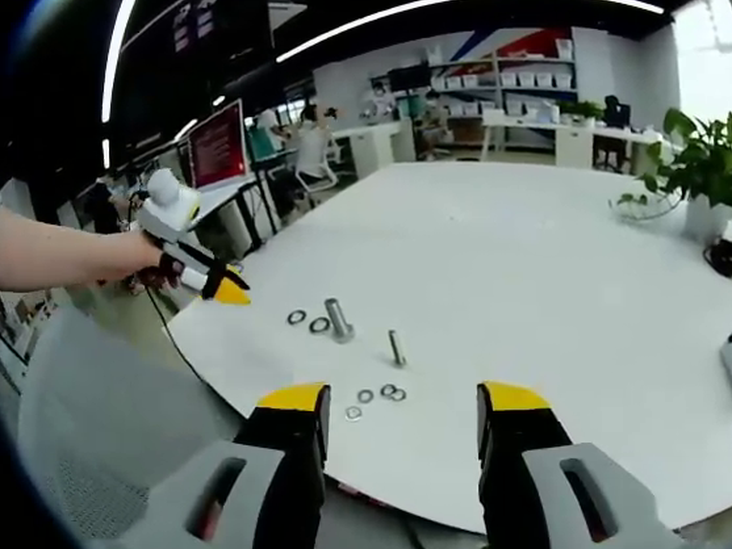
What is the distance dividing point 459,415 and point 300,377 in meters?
0.207

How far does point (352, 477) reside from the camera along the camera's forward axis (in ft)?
0.731

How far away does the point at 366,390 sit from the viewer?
1.022ft

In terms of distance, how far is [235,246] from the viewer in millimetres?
2384

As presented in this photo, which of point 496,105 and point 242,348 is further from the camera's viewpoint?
point 496,105

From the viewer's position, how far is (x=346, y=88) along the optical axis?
5.013 metres

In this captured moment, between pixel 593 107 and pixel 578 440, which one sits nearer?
pixel 578 440

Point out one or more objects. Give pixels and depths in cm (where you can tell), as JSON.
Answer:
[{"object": "small washers", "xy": [387, 392], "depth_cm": 30.4}, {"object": "small bolt", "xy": [396, 347], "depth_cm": 31.5}, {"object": "plant", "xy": [712, 166]}, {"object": "stud", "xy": [338, 319], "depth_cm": 36.9}]

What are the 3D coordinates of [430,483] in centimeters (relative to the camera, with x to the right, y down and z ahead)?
(5.4, 19.7, 20.1)

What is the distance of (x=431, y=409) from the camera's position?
0.270 m

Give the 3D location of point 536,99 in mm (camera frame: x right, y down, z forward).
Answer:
(2900, -3056, 3441)

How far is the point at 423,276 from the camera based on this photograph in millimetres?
473

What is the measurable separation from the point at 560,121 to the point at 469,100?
8.268ft

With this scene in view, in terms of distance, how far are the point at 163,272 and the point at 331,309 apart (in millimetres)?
227

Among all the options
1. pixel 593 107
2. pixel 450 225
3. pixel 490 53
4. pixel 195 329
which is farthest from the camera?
pixel 490 53

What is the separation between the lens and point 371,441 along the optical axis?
25.4 centimetres

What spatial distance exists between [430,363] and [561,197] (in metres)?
0.640

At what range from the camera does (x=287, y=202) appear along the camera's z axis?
2.733 m
